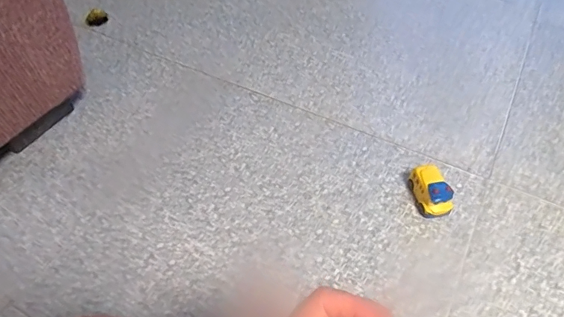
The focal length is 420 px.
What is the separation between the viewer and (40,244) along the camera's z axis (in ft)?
2.40

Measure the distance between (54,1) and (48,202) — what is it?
0.37m

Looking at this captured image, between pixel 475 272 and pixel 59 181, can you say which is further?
pixel 59 181

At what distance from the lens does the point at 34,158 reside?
854 mm

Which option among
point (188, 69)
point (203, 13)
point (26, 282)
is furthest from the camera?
point (203, 13)

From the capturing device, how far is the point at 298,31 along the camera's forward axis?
114.4 centimetres

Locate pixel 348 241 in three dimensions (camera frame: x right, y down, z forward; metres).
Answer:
(0.115, 0.144, 0.729)

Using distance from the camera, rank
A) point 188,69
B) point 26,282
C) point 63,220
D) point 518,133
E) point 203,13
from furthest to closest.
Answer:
1. point 203,13
2. point 188,69
3. point 518,133
4. point 63,220
5. point 26,282

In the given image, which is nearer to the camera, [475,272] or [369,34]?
[475,272]

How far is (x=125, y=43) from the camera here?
1.12m

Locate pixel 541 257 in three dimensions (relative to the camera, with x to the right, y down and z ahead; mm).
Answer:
(436, 167, 713)

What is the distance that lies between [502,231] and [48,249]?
2.592 feet

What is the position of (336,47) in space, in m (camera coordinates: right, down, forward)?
(0.142, -0.287, 1.096)

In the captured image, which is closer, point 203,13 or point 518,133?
point 518,133

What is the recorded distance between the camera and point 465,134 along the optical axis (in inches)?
35.32

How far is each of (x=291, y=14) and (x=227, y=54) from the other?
0.25m

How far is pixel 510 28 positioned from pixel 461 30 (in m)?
0.13

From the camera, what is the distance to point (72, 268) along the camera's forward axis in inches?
27.51

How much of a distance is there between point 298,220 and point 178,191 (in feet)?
0.77

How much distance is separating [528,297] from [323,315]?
0.58m

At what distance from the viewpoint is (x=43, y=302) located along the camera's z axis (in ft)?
2.15

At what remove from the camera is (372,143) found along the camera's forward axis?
2.881 ft

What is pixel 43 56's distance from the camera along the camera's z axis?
2.604 feet
